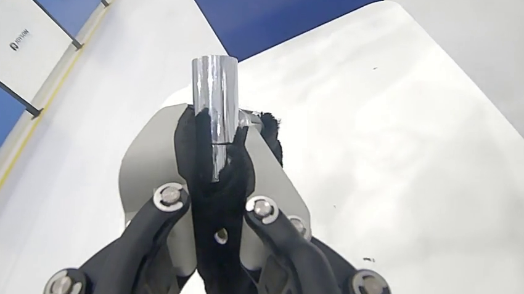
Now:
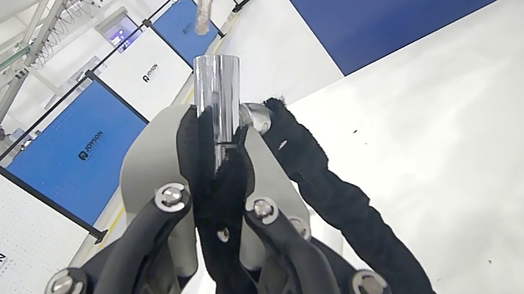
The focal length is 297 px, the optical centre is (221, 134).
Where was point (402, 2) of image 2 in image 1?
[281, 5]
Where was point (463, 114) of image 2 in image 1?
[320, 102]
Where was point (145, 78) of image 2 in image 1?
[13, 46]
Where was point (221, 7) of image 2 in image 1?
out of view
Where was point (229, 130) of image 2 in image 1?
moved
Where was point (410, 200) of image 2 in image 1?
[285, 167]
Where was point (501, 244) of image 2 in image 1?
[342, 194]
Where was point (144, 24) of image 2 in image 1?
out of view
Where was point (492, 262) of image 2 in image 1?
[336, 206]
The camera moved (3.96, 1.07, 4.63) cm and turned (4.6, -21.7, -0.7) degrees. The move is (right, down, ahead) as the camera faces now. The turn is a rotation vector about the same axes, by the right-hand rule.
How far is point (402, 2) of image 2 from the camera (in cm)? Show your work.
Same point in image 1: (281, 5)
Lens distortion: too large to triangulate
Depth by eye ≈ 58.1 cm
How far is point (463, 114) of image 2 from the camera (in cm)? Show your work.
Same point in image 1: (320, 102)
Lens distortion: too large to triangulate
Depth by eye ≈ 37.8 cm
